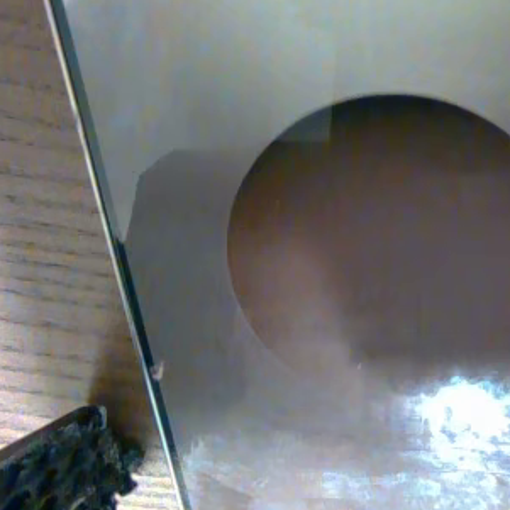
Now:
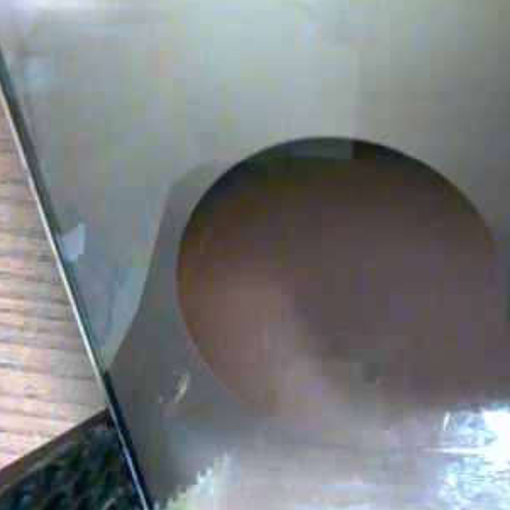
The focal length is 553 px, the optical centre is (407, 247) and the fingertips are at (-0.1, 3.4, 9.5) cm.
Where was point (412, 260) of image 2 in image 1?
[477, 228]
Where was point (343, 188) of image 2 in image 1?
[407, 148]
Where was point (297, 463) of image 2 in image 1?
[334, 430]
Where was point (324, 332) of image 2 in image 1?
[367, 298]
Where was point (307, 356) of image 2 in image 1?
[346, 321]
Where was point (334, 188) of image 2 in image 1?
[398, 148]
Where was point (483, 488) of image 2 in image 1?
out of view
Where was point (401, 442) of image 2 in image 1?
[440, 409]
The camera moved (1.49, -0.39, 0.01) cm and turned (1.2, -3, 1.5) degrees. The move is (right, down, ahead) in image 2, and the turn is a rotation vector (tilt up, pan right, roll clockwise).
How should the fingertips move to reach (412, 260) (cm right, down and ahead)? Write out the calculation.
In image 1: (477, 228)
Lens distortion: small
Without the rotation = (477, 228) rotated by (-1.2, 3, -1.5) degrees = (506, 237)
Parallax in x = 506 − 412 = 94 px
Pixels from centre = 506 − 407 = 99 px
Depth = (focal length × move right − pixels from centre × move ahead) / parallax = (553 × 1.49 − 99 × 0.01) / 94 = (823.97 − 0.99) / 94 = 822.98 / 94 = 8.8 cm
Right of the camera = (x − centre x) × depth / focal length = (412 − 407) × 8.8 / 553 = 0.1 cm
Down from the camera = (y − centre y) × depth / focal length = (260 − 247) × 8.8 / 553 = 0.2 cm
Offset = (right, down, depth) − fingertips = (0.1, 0.2, 8.8) − (-0.1, 3.4, 9.5) = (0.2, -3.2, -0.7) cm
Is that point where the fingertips would close? no
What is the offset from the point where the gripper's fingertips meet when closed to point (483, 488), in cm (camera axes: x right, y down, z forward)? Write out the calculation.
In image 1: out of view, so can't triangulate
Estimated depth ≈ 10.0 cm
Right of the camera = (x − centre x) × depth / focal length = (483 − 407) × 10.0 / 553 = 1.4 cm
Down from the camera = (y − centre y) × depth / focal length = (488 − 247) × 10.0 / 553 = 4.4 cm
Offset = (right, down, depth) − fingertips = (1.4, 4.4, 10.0) − (-0.1, 3.4, 9.5) = (1.5, 1.0, 0.5) cm
Is that point where the fingertips would close? maybe
